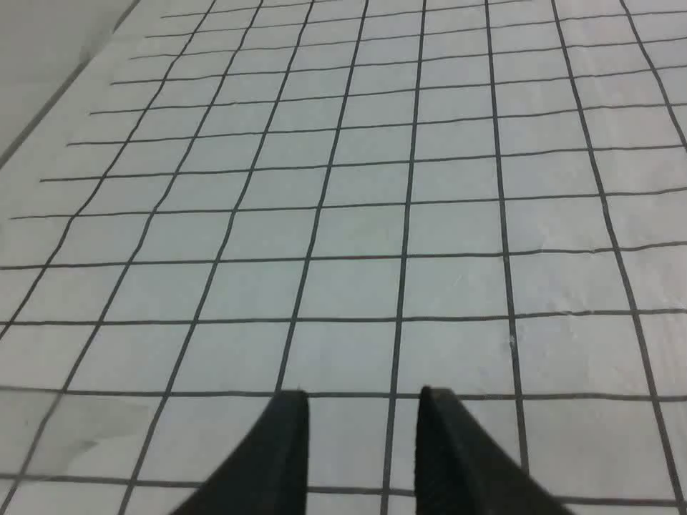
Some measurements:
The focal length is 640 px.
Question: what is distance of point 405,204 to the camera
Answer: 34.8 centimeters.

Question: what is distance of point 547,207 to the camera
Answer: 33.0 centimeters.

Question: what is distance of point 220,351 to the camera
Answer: 28.9 centimeters.

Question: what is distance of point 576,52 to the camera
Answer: 44.3 centimeters.

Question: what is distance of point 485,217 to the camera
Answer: 33.1 centimeters.

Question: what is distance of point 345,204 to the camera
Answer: 35.6 centimeters.

